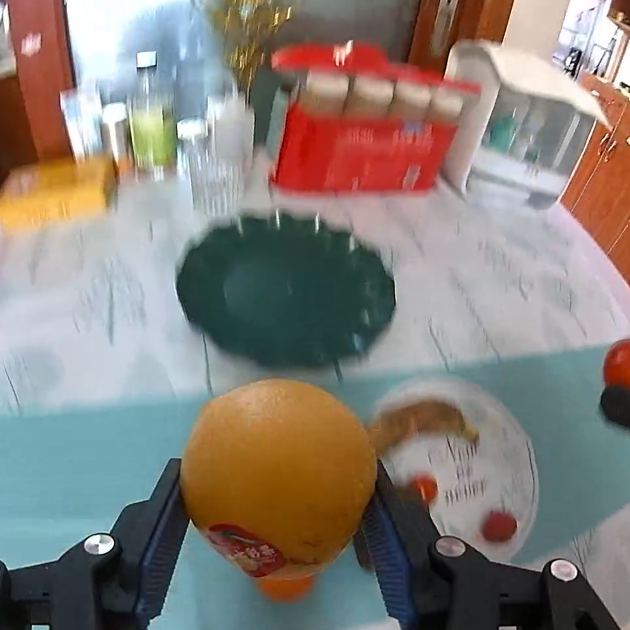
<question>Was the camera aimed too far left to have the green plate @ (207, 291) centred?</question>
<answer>No.</answer>
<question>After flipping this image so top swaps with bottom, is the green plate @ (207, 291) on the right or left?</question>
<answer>Left.</answer>
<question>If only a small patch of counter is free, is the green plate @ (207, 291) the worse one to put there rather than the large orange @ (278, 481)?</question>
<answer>Yes.</answer>
